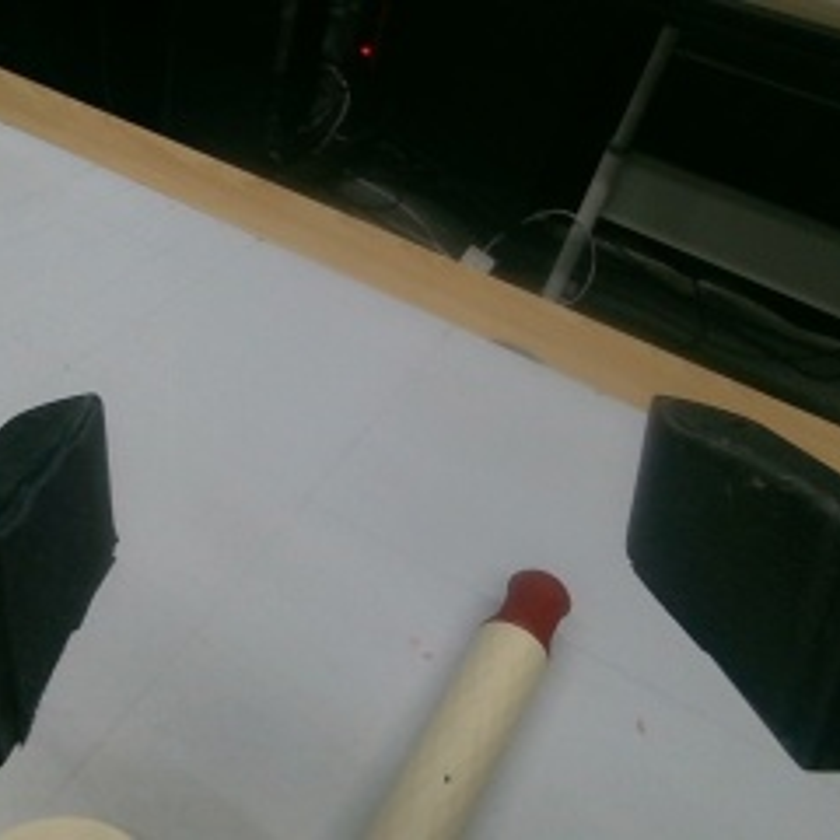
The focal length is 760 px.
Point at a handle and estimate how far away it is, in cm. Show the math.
Location: (470, 712)
Edges: (444, 698), (507, 734)
Size in the image = √((507 − 444)² + (734 − 698)²) = 73 px
Actual size ≈ 2.1 cm
Depth = focal length × actual size / size in the image = 760 × 2.1 / 73 = 21.9 cm
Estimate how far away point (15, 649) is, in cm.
7.0
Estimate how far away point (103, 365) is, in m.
0.33
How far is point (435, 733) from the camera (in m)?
0.22
